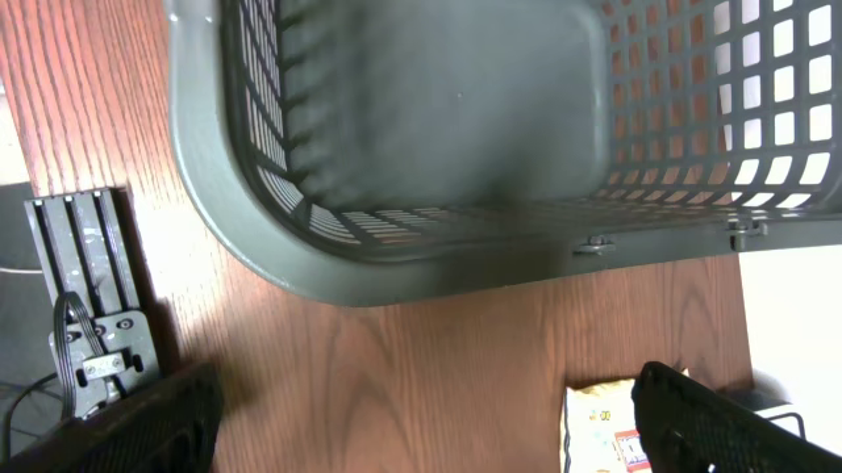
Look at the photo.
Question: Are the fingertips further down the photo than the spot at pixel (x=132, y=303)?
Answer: Yes.

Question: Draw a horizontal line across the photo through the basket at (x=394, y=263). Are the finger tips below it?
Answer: Yes.

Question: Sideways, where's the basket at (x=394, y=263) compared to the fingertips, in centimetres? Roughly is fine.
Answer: About 1 centimetre to the left.

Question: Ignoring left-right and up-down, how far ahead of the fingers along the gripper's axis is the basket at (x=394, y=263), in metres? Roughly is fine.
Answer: It's 0.08 metres.

